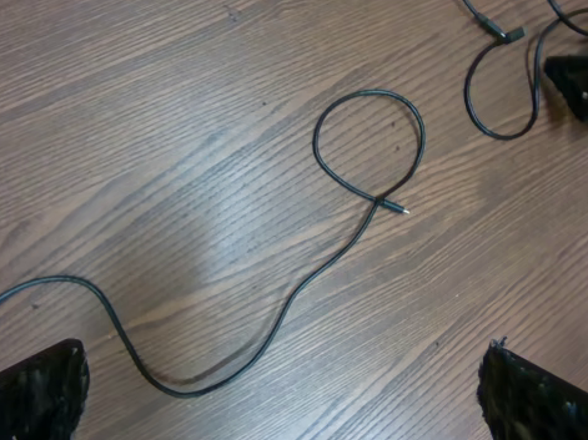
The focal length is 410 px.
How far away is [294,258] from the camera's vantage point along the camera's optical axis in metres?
0.396

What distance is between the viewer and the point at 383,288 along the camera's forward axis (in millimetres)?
415

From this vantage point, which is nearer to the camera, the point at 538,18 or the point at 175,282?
the point at 175,282

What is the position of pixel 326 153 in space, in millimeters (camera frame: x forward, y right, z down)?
(409, 32, -66)

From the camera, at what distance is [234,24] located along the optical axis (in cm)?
39.3

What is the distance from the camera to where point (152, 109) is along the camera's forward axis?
0.373 m

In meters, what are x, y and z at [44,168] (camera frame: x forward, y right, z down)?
(0.350, -0.218, -0.045)

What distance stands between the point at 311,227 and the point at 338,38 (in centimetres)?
19.8

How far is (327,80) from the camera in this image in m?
0.412

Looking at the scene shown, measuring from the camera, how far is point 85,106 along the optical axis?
35.9 centimetres

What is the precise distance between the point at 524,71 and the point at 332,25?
23.4cm

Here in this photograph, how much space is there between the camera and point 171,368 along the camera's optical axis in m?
0.366

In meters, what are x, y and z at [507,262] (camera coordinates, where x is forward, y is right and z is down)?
(0.450, 0.236, 0.047)

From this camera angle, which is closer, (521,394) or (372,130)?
(521,394)

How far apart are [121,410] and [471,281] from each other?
36.9 centimetres

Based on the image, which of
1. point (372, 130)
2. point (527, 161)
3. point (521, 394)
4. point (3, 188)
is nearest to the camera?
point (521, 394)

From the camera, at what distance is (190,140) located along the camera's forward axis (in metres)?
0.379

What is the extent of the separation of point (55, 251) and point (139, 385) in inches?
5.51

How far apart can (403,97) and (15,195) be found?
382 millimetres

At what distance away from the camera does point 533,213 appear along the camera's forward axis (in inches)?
18.14

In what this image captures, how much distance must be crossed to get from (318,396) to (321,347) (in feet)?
0.159

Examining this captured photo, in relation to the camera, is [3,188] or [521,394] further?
[3,188]

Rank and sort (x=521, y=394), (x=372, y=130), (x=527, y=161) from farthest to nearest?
(x=527, y=161), (x=372, y=130), (x=521, y=394)
